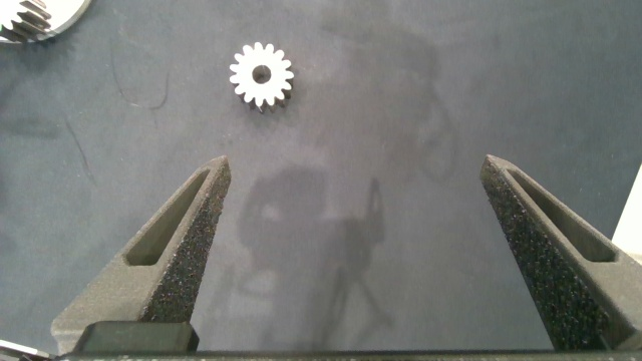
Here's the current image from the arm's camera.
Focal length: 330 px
Does the smaller gear at pixel (x=262, y=78) have a width larger than 10 cm? -> no
Depth reading at the smaller gear at pixel (x=262, y=78)? -> Maybe 27.9 cm.
